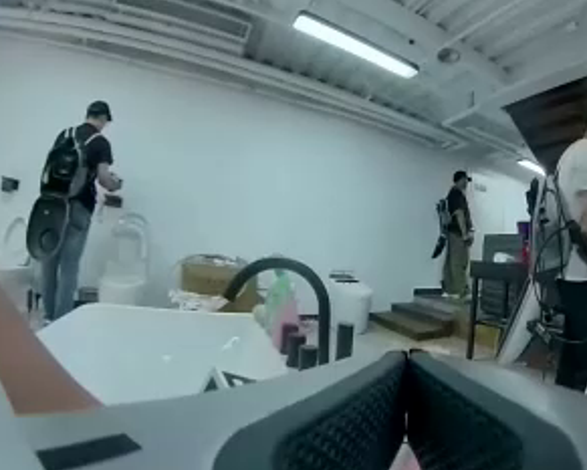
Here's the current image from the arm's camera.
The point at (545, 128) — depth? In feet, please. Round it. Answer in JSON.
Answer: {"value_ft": 8}
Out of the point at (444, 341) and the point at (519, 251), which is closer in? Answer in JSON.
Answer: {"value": "point at (519, 251)"}
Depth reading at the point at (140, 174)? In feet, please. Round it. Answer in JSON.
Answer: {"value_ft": 11}
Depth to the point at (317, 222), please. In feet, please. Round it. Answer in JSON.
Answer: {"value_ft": 12}
